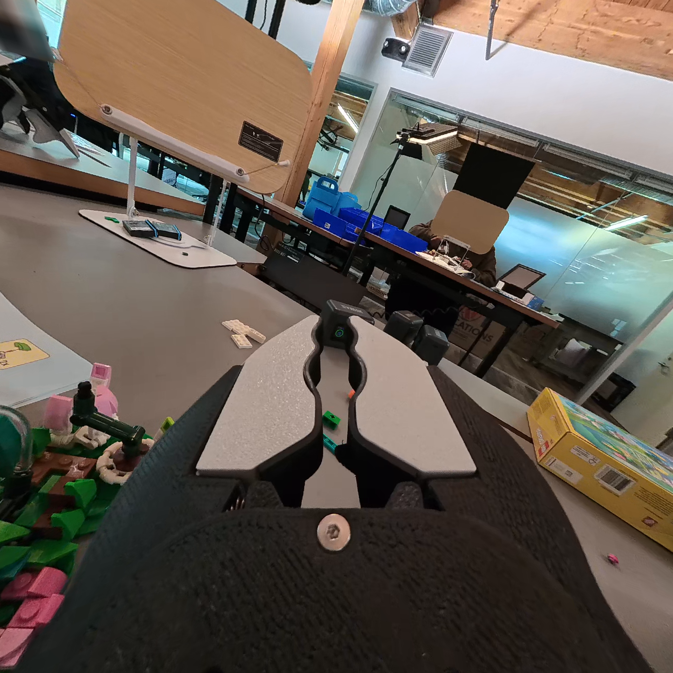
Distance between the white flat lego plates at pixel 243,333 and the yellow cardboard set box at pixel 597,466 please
18.2 inches
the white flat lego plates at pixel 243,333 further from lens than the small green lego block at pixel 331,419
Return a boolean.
True
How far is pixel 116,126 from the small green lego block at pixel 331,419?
21.2 inches
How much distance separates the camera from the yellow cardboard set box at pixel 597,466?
13.5 inches
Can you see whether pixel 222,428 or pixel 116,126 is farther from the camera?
Pixel 116,126
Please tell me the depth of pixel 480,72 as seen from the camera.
120.0 inches
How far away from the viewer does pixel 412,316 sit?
22.1 inches
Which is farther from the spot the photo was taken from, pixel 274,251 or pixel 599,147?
Pixel 599,147
